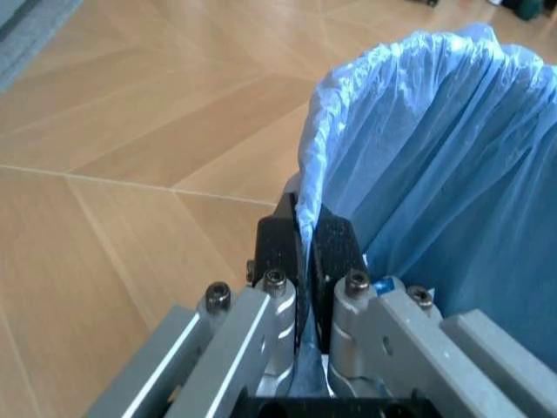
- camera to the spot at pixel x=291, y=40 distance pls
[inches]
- 38.7 in from the camera.
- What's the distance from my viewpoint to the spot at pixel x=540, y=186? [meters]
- I'd say 0.194 m.
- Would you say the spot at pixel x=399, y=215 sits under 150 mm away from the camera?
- no
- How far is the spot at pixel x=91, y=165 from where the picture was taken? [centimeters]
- Looks like 56.7 cm.
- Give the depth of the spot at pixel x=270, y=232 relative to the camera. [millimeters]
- Looks like 112 mm.
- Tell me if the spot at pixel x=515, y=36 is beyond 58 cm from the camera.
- yes
